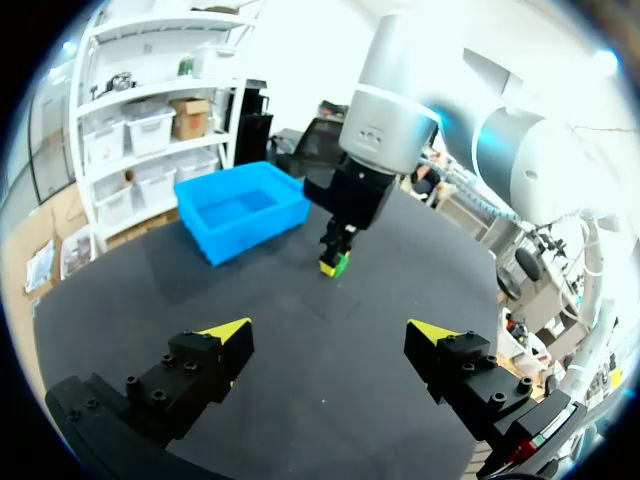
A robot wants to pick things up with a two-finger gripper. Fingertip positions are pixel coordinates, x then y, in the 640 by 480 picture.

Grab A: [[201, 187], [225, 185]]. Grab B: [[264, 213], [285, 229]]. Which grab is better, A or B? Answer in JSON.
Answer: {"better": "B", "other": "finger_hits_object"}

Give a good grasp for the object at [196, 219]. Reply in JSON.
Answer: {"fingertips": [[185, 240], [207, 222]]}

